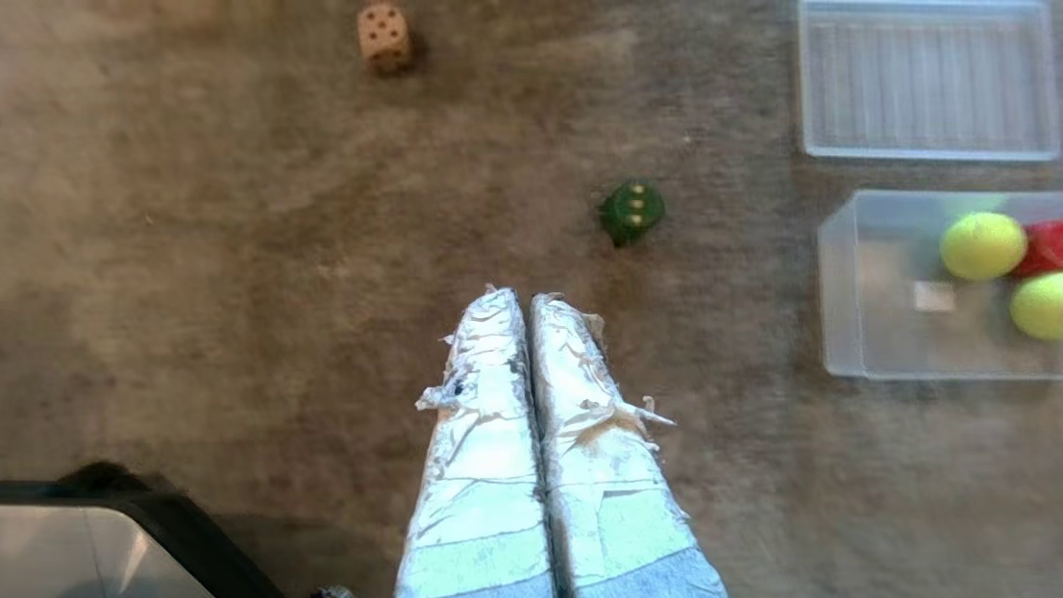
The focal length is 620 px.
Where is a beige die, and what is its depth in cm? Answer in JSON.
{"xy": [383, 37], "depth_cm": 63.7}
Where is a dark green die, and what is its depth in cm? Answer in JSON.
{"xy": [631, 211], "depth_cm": 61.1}
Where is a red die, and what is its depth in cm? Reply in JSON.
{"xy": [1053, 244], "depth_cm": 61.5}
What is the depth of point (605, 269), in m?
0.66
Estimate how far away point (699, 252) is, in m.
0.66
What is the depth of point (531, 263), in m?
0.66
